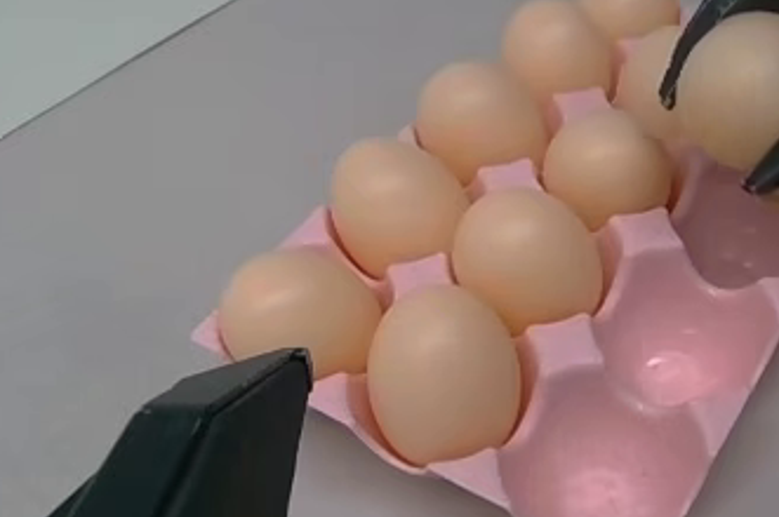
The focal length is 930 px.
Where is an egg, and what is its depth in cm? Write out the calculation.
Pixel: (443, 360)
Edge pixels: (421, 289), (463, 458)
Span in pixels = √((463 − 421)² + (458 − 289)²) = 174 px
Physical span ≈ 4.2 cm
Distance from the camera = focal length × physical span / span in pixels = 930 × 4.2 / 174 = 22.4 cm
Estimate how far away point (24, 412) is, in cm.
25.8
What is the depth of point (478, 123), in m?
0.28
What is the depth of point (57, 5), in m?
0.41
